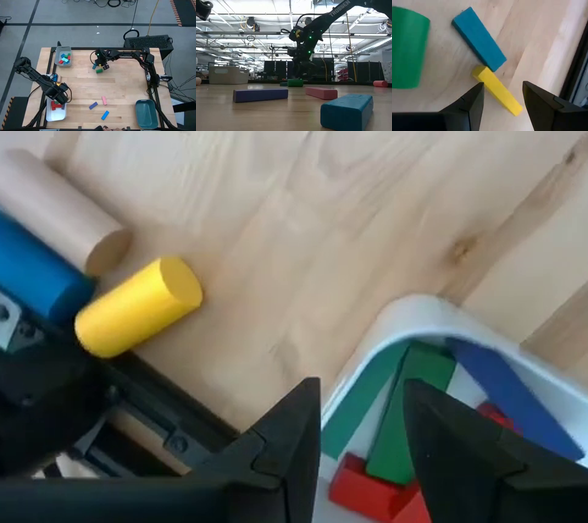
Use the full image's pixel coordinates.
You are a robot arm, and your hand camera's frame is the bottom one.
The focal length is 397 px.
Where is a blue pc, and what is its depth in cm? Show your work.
Pixel: (495, 392)
Edge pixels: (500, 411), (528, 387)
Apparent size = √((528 - 500)² + (411 - 387)²) = 37 px
True size ≈ 1.5 cm
Depth = focal length × true size / apparent size = 397 × 1.5 / 37 = 16.1 cm
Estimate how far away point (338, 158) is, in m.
0.179
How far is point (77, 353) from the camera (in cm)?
19.3
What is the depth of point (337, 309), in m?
0.202
